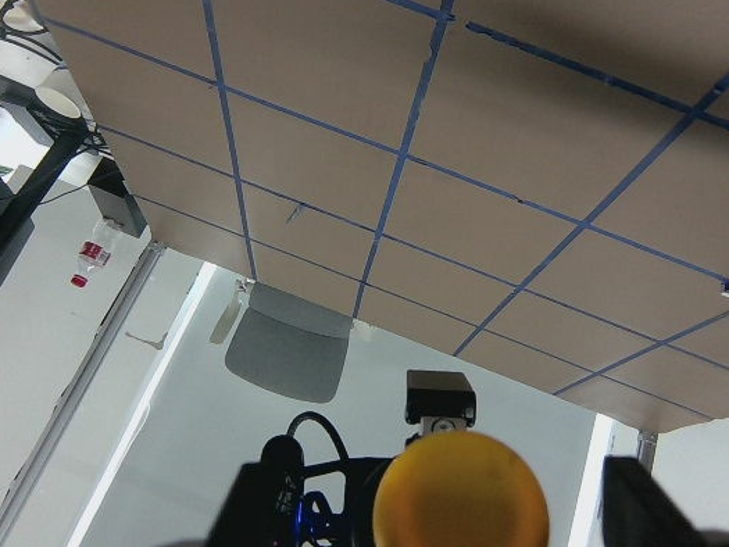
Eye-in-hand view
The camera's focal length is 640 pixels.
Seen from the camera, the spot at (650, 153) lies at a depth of 62.5 centimetres.
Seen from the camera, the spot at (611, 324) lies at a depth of 101.5 centimetres.
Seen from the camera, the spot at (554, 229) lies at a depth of 82.0 centimetres.
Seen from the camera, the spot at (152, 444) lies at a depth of 228.8 centimetres.
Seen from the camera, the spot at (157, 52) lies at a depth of 78.0 centimetres.
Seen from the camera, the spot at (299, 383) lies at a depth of 221.7 centimetres.
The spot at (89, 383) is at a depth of 138.0 centimetres.
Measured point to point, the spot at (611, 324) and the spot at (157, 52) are 77.1 centimetres apart.
